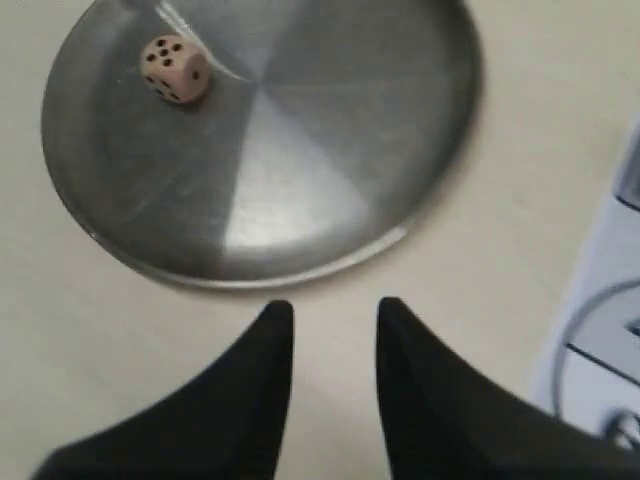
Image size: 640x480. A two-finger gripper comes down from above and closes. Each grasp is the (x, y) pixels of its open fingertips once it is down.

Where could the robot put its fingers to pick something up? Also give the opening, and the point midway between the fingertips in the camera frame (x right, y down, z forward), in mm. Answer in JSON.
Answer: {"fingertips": [[135, 98], [223, 55]], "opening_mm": 60, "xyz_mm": [-85, -88, 306]}

